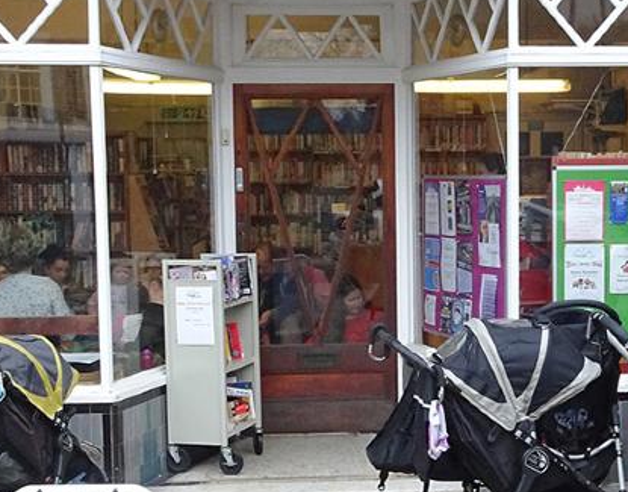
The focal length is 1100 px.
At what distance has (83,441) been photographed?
654 cm

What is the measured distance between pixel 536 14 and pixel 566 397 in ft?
8.97

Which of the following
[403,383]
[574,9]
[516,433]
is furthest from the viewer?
[403,383]

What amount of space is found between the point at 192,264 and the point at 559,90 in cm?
255

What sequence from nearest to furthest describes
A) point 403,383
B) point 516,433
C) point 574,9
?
point 516,433
point 574,9
point 403,383

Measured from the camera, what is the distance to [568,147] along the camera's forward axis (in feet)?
22.7

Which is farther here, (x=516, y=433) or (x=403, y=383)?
(x=403, y=383)

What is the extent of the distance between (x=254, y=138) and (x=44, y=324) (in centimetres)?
214

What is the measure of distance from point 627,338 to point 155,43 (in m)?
3.64

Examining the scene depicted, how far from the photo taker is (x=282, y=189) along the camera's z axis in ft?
26.3

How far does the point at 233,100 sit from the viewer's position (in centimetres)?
787

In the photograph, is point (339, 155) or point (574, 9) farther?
point (339, 155)

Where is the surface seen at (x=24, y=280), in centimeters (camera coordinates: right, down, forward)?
(-178, 21, 679)

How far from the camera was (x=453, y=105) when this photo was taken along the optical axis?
7495 mm

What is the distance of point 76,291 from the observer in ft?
22.1

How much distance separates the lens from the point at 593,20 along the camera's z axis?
22.2 feet

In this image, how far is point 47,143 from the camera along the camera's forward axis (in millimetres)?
6714

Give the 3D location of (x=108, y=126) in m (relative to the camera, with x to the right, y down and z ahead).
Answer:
(-1.25, -0.73, 6.70)

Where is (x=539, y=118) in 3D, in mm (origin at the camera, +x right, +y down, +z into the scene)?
(1397, -787, 6873)

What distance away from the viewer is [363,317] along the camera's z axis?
8037 millimetres

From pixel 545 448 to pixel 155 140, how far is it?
3506mm

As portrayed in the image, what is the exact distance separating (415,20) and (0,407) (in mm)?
4126

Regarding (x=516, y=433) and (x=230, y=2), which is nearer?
(x=516, y=433)
